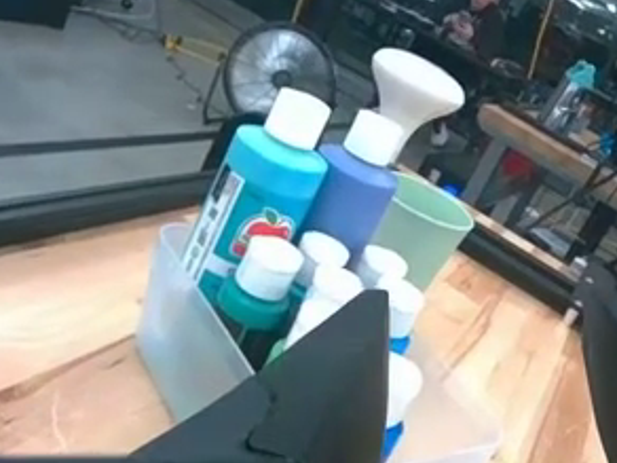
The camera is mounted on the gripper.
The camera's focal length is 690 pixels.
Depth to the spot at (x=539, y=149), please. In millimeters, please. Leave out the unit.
1945
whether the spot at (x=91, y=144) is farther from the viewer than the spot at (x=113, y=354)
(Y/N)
Y.
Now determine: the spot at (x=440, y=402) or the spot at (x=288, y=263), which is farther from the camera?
spot at (x=440, y=402)
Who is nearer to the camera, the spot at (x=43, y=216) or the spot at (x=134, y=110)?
spot at (x=43, y=216)
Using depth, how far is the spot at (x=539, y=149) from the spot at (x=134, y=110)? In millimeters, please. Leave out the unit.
1933
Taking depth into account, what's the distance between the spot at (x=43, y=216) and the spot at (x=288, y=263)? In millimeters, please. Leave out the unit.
192
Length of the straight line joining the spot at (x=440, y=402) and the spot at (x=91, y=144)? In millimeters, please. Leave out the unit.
2503
